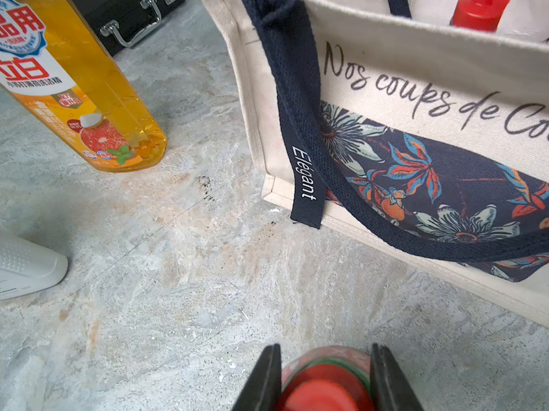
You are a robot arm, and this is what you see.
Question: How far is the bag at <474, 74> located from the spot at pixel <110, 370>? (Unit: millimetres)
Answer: Close to 365 millimetres.

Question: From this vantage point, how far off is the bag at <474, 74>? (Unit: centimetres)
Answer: I'd estimate 11.4 centimetres.

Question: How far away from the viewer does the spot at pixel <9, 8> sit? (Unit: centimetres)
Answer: Looks like 25.8 centimetres.

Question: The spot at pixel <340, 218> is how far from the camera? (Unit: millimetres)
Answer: The depth is 308 millimetres.

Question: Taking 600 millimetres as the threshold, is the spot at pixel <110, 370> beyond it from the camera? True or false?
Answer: False

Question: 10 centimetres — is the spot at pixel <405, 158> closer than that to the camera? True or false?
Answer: False

